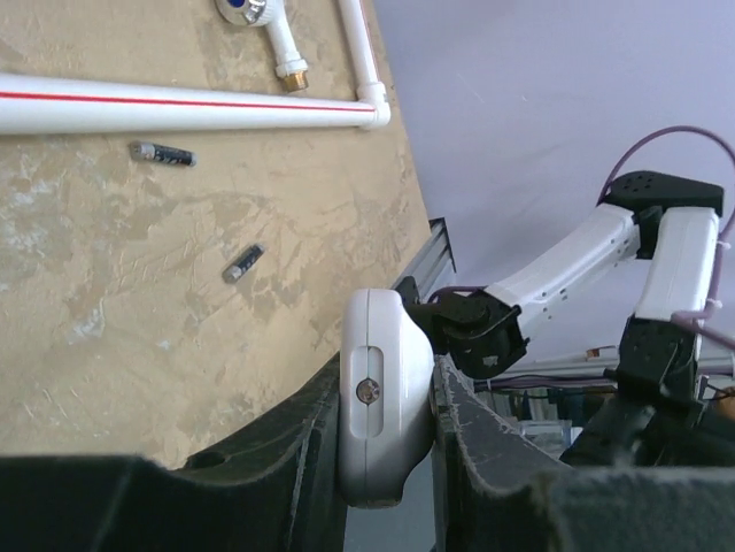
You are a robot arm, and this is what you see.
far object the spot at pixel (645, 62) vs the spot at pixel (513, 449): the spot at pixel (645, 62)
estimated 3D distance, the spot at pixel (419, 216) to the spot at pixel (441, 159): 11.4 cm
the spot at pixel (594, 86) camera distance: 65.6 cm
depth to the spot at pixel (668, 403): 36.4 cm
